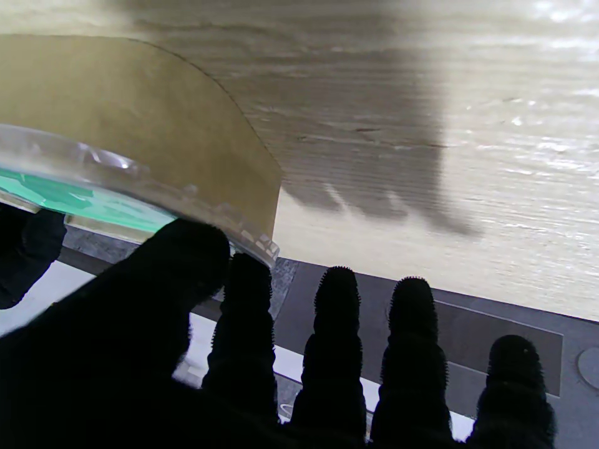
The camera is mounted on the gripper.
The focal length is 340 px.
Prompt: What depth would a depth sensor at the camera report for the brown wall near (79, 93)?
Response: 8.8 centimeters

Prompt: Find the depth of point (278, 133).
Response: 12.0 centimeters

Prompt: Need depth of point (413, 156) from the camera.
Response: 11.2 centimeters

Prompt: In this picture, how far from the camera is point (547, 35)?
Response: 6.2 centimeters

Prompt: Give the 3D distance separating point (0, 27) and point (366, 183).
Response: 13.1 centimeters

